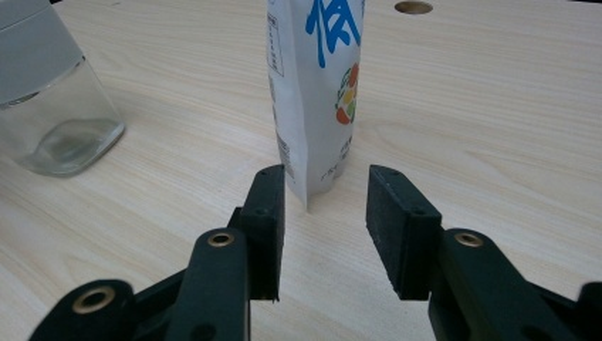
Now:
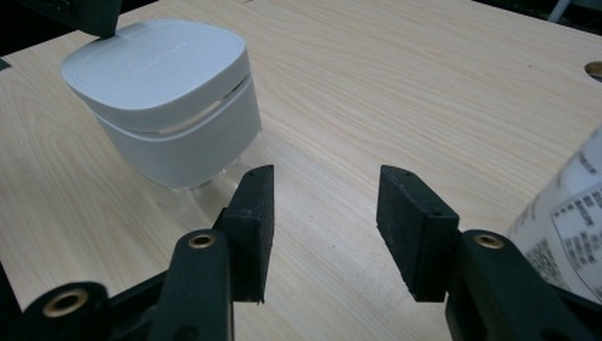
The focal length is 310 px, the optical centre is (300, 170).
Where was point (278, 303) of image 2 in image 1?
[128, 202]
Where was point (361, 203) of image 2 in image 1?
[206, 122]
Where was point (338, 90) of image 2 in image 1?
[194, 52]
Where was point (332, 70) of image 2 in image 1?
[190, 40]
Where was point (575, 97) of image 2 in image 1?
[386, 24]
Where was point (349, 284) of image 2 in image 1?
[191, 176]
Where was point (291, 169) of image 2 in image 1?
[147, 113]
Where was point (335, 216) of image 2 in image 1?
[183, 135]
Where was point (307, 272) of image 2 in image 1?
[155, 176]
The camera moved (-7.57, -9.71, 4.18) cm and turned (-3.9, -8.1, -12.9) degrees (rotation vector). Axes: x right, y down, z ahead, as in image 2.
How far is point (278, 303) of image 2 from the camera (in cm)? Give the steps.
Same point in image 1: (128, 202)
Lens distortion: small
Corrected for the turn = (128, 202) rotated by (3.9, 8.1, 12.9) degrees = (181, 148)
Disparity in y = 148 - 303 = -155 px
Pixels from centre = 148 - 170 = -22 px
Depth = (focal length * move down - pixels from centre * move ahead) / disparity = (310 * (-9.71) - (-22) * 4.18) / (-155) = (-3010.1 - (-91.96)) / (-155) = -2918.14 / (-155) = 18.8 cm
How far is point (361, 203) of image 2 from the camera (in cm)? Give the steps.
Same point in image 1: (206, 122)
Lens distortion: small
Corrected for the turn = (206, 122) rotated by (3.9, 8.1, 12.9) degrees = (266, 87)
Disparity in y = 87 - 203 = -116 px
Pixels from centre = 87 - 170 = -83 px
Depth = (focal length * move down - pixels from centre * move ahead) / disparity = (310 * (-9.71) - (-83) * 4.18) / (-116) = (-3010.1 - (-346.94)) / (-116) = -2663.16 / (-116) = 23.0 cm
